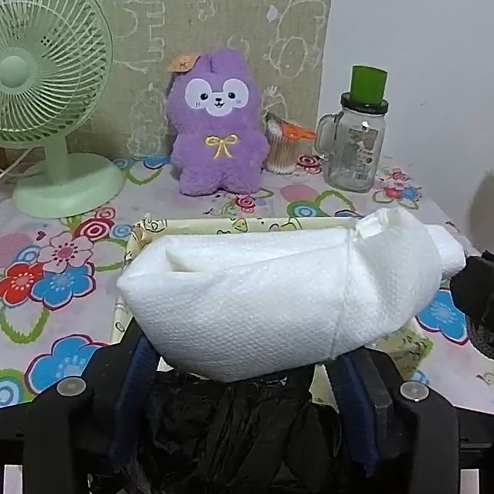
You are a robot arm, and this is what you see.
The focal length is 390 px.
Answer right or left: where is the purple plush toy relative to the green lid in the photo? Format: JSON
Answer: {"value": "left"}
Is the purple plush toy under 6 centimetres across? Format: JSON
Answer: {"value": false}
